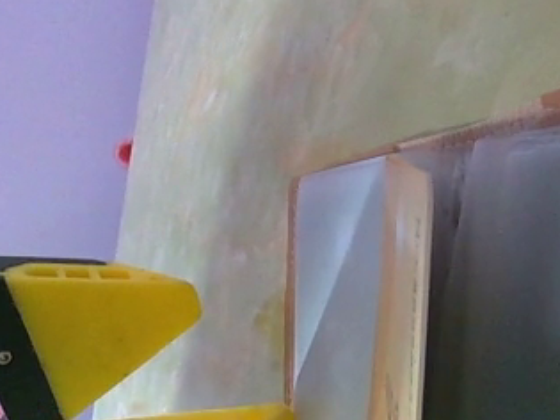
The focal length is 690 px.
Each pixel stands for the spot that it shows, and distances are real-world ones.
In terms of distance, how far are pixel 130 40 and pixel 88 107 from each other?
0.264 ft

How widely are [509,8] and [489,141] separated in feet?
0.085

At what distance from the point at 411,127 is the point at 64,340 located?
0.151 metres

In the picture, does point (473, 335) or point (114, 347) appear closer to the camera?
point (473, 335)

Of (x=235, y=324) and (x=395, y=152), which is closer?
(x=395, y=152)

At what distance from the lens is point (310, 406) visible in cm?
16.5

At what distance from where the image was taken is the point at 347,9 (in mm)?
203

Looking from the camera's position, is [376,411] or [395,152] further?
[395,152]

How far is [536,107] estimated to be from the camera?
0.366 ft

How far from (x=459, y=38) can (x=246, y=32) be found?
0.612 ft

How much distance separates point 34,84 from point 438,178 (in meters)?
0.624

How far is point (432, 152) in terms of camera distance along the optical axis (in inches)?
5.53

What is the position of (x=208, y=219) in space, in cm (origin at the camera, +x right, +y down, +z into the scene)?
(-3.1, 0.5, 32.4)

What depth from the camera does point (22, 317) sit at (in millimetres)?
240

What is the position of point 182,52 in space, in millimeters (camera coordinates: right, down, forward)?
(-61, -101, 470)

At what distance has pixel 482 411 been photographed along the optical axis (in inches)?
4.33

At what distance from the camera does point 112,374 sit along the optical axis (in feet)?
0.844

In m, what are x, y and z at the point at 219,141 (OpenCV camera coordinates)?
(-0.026, -0.031, 0.329)

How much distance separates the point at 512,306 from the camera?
0.106 m

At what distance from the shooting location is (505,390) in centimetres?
10.5

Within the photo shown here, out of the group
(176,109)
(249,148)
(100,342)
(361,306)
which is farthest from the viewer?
(176,109)

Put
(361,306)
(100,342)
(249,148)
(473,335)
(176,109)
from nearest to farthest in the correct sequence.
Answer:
(473,335), (361,306), (100,342), (249,148), (176,109)

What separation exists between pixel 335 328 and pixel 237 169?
0.141m
